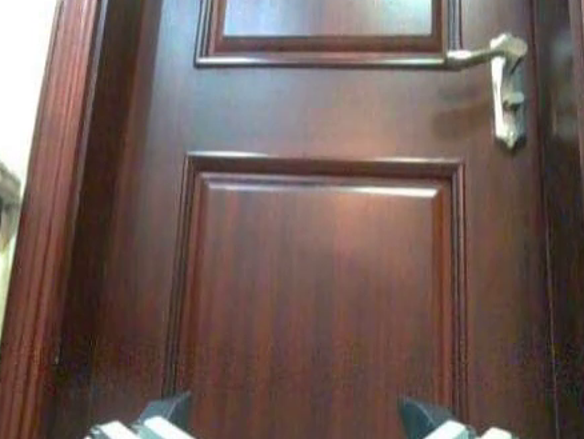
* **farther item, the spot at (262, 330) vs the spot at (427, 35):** The spot at (427, 35).
